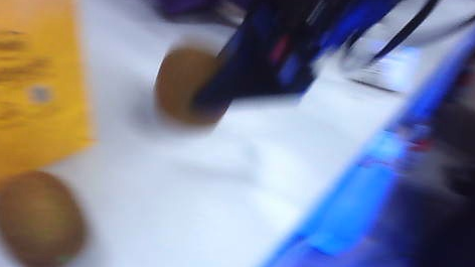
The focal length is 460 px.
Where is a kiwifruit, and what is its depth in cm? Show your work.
Pixel: (38, 220)
Opposite edges: (17, 176), (61, 265)
Size in the image = sqrt((61 - 17)^2 + (265 - 176)^2) = 99 px
Real size ≈ 6.7 cm
Distance = focal length * real size / size in the image = 460 * 6.7 / 99 = 31.1 cm
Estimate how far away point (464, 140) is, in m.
1.555
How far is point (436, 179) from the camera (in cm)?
142.9
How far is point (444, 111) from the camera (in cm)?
162.9
